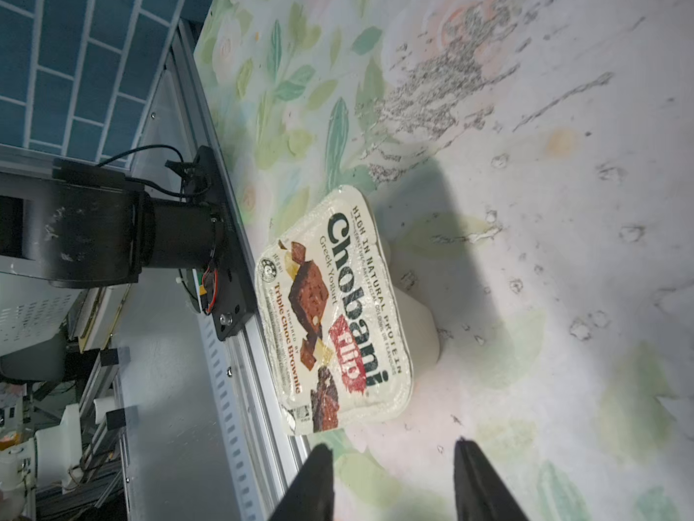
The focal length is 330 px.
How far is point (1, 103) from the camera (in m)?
0.43
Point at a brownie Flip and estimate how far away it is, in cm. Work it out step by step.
Pixel: (333, 313)
Edges: (315, 206), (372, 421)
Size in pixels = √((372 - 315)² + (421 - 206)²) = 222 px
True size ≈ 10.6 cm
Depth = focal length · true size / size in pixels = 330 · 10.6 / 222 = 15.8 cm
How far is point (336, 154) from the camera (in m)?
0.24
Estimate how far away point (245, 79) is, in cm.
32.6
